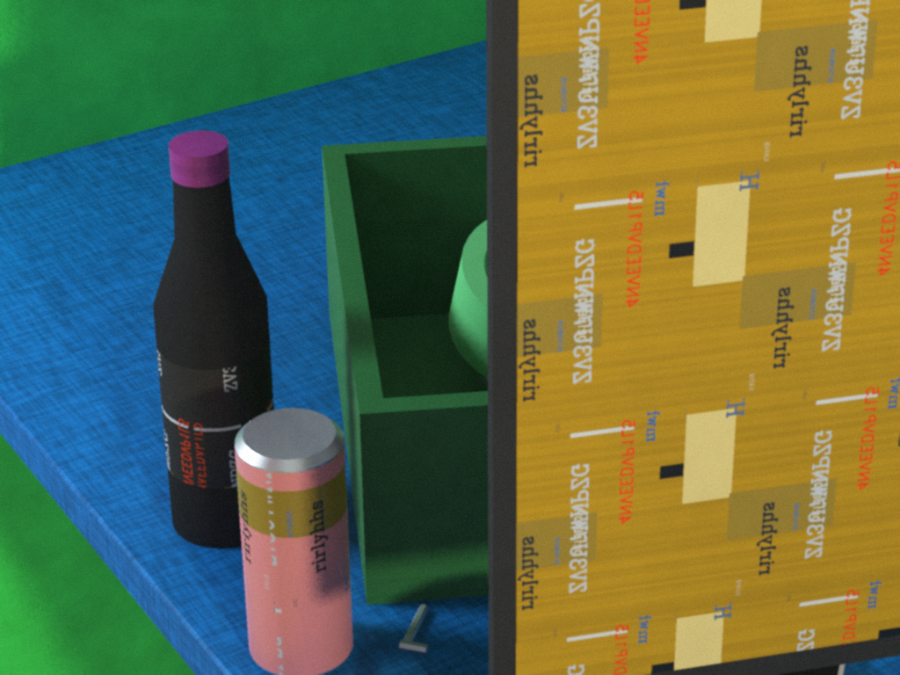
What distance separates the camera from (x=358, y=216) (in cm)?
144.7

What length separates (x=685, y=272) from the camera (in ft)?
2.781

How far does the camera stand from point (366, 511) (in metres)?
1.210

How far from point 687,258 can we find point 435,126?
894mm

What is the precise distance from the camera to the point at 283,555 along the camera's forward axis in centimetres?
114.5

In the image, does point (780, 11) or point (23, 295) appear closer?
point (780, 11)

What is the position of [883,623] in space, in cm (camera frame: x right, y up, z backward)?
(17.6, -11.6, -95.6)

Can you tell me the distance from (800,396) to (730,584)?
87 millimetres

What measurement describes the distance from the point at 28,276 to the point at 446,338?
0.288 m

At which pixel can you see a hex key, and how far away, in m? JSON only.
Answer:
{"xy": [412, 632], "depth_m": 1.214}

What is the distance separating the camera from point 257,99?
5.792 feet

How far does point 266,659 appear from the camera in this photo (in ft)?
3.887

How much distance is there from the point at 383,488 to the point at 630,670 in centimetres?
29.0

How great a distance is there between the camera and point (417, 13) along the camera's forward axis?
180.8 cm

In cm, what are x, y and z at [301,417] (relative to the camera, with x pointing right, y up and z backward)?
(-7.3, -3.9, -115.1)

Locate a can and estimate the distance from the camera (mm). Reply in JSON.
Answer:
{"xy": [294, 541], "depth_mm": 1140}

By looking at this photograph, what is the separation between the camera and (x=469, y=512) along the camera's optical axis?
1.218m

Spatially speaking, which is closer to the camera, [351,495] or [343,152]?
[351,495]

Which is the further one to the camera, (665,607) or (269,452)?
(269,452)
